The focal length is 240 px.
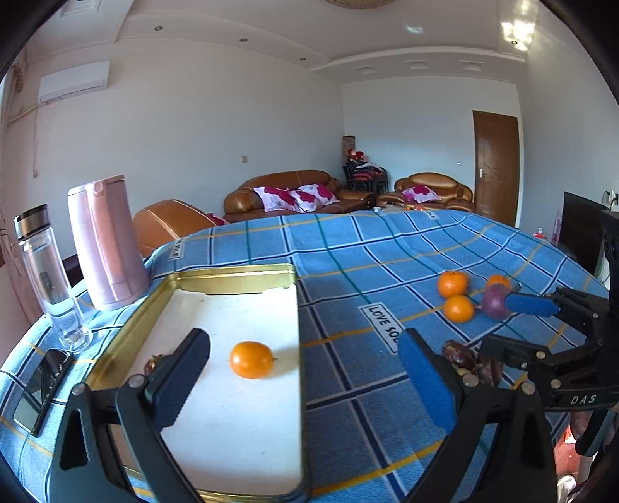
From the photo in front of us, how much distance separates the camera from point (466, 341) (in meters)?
0.215

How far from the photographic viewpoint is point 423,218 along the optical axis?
53.9 centimetres

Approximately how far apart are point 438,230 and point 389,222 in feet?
0.438

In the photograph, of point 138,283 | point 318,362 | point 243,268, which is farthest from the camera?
point 138,283

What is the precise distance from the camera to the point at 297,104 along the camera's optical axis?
10.428 ft

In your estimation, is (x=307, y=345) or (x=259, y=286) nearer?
(x=307, y=345)

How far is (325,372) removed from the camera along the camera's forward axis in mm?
211

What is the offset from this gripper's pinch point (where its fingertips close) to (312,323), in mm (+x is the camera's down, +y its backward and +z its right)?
(37, -154, 13)

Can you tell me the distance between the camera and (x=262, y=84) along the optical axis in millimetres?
2589

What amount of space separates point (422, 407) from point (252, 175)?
314.6 cm

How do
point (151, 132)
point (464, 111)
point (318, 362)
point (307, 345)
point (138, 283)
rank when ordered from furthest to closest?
1. point (464, 111)
2. point (151, 132)
3. point (138, 283)
4. point (307, 345)
5. point (318, 362)

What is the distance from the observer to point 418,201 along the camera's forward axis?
3.056 metres

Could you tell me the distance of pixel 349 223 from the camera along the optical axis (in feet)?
1.650

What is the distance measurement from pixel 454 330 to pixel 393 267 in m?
0.186

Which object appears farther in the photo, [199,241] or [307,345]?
[199,241]

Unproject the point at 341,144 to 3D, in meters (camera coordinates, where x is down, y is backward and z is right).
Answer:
(-2.382, -4.243, 0.773)

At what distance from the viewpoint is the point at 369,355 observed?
0.225 metres

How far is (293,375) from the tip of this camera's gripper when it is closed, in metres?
0.100

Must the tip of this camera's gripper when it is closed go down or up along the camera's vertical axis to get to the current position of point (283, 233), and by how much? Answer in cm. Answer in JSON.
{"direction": "up", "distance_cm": 10.0}

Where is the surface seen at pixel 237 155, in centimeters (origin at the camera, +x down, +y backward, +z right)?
(-136.5, -266.9, -81.8)

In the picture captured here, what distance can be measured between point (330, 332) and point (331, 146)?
443.4cm

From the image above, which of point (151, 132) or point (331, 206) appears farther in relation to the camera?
point (331, 206)

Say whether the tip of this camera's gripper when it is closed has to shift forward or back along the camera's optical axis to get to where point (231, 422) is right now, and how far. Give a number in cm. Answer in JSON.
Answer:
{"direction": "forward", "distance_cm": 2.3}

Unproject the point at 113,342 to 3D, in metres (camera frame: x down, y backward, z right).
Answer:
(0.081, -0.178, -0.196)

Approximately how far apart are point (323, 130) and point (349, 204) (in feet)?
5.673

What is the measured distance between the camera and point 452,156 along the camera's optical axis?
3.184m

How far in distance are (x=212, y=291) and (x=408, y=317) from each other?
11.06 inches
